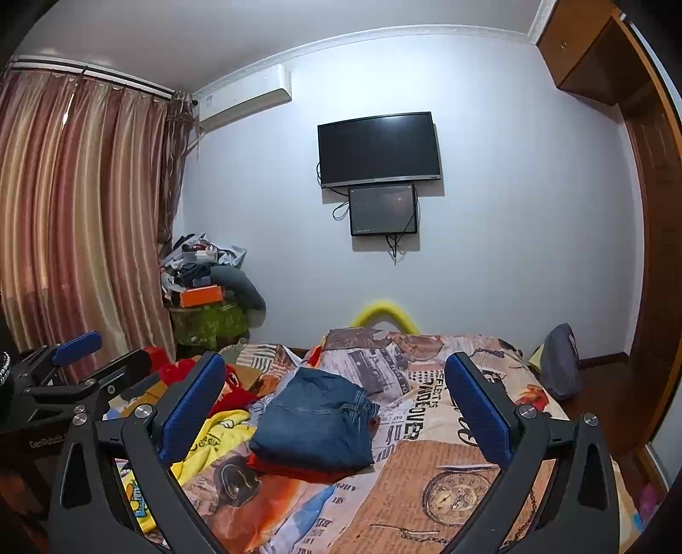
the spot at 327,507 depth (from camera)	0.31 metres.
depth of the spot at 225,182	1.86 metres.
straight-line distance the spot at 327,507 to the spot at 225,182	2.11 metres.
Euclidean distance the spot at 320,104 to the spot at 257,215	0.93 metres.
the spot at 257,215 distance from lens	1.81 metres.
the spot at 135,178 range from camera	1.43 metres.
